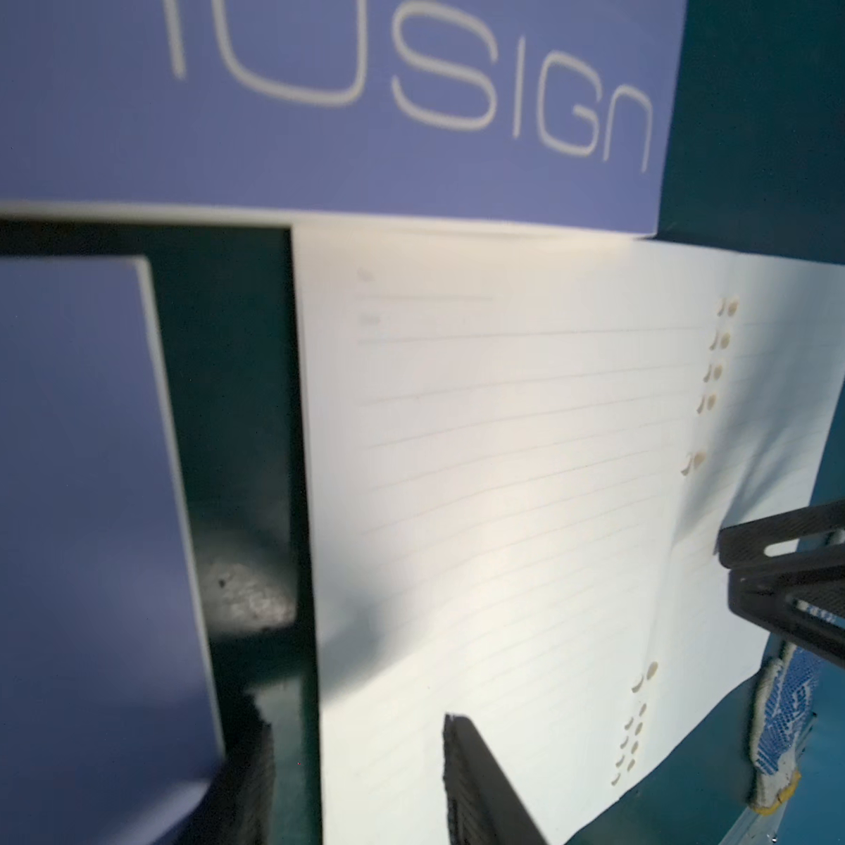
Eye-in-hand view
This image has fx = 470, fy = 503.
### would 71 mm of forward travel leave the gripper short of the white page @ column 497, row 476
Nope

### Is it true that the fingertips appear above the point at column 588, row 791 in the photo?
Yep

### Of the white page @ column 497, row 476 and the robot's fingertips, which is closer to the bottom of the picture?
The robot's fingertips

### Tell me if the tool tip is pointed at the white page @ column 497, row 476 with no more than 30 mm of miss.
Nope

